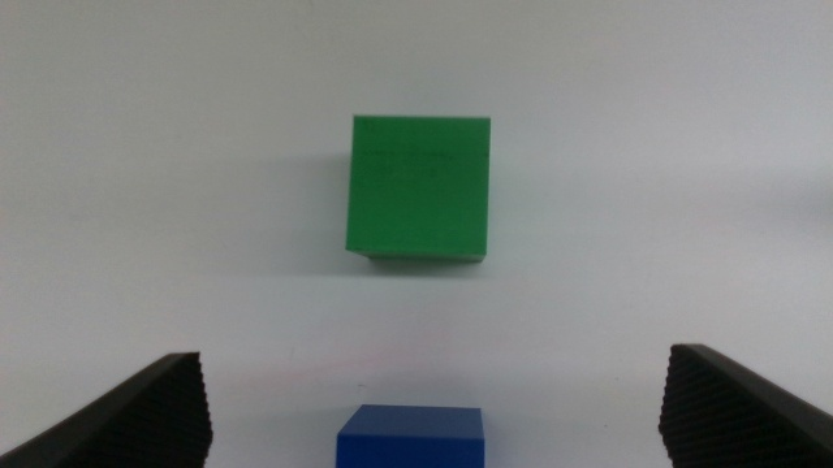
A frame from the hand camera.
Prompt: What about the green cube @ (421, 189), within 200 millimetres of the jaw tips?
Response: Yes.

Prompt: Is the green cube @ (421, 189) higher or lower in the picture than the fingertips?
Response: Higher.

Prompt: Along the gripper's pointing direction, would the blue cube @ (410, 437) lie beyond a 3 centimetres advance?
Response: Yes.

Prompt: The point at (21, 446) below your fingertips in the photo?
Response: Yes.

